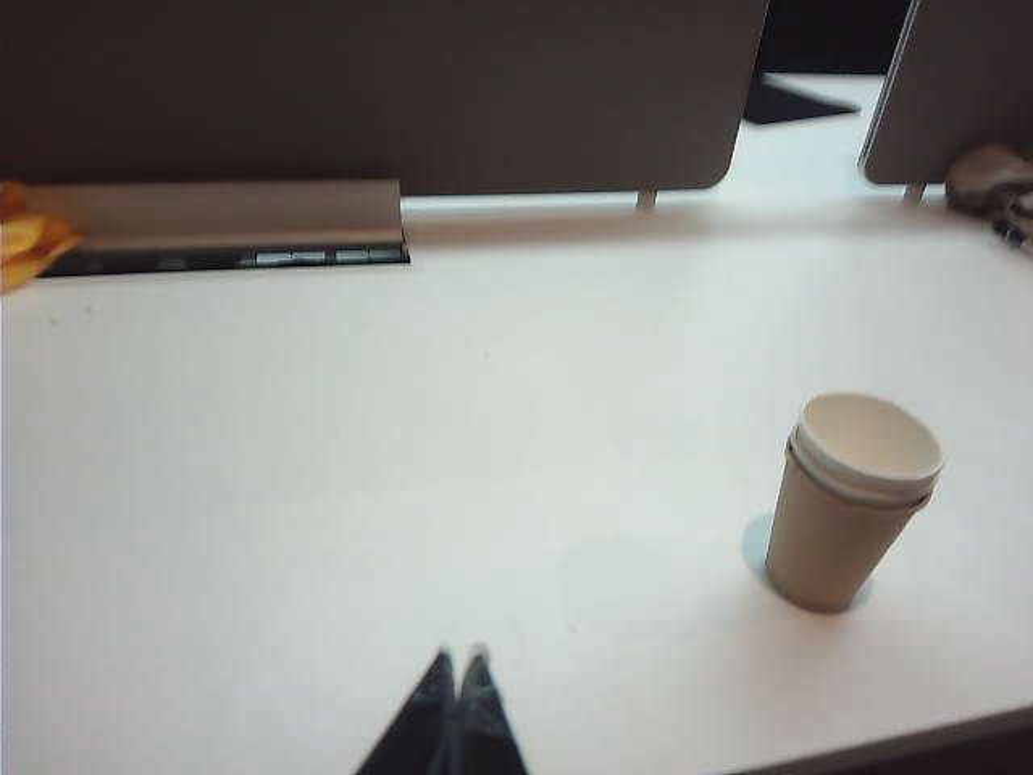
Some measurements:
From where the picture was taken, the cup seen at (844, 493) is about 37.4 centimeters away.
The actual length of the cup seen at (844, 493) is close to 13.0 centimeters.
